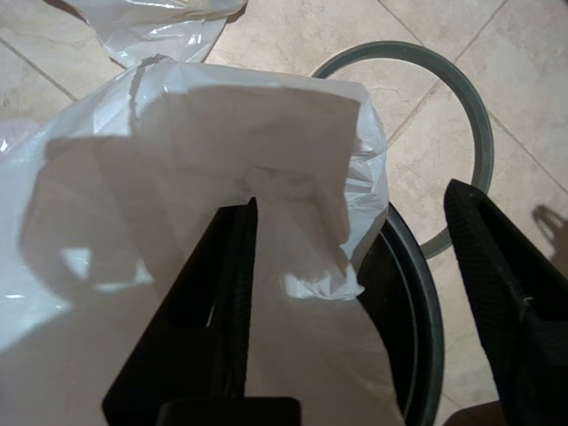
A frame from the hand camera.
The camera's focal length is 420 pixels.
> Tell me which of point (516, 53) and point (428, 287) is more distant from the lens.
My answer is point (516, 53).
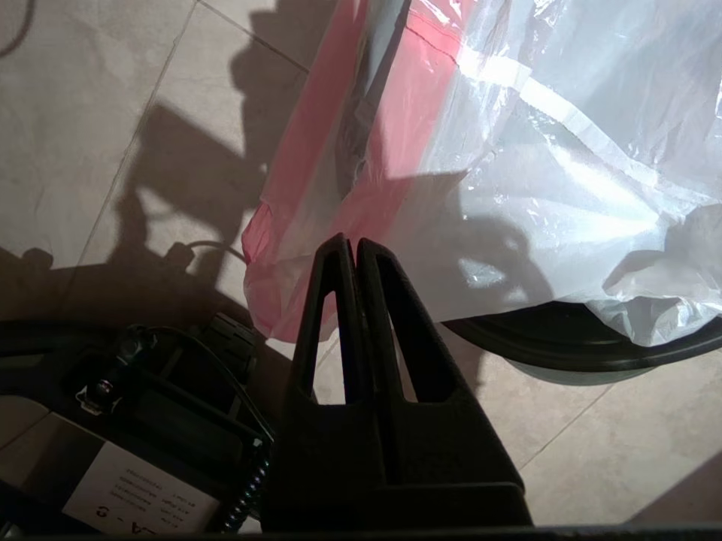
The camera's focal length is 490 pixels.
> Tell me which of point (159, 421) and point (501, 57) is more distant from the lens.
My answer is point (159, 421).
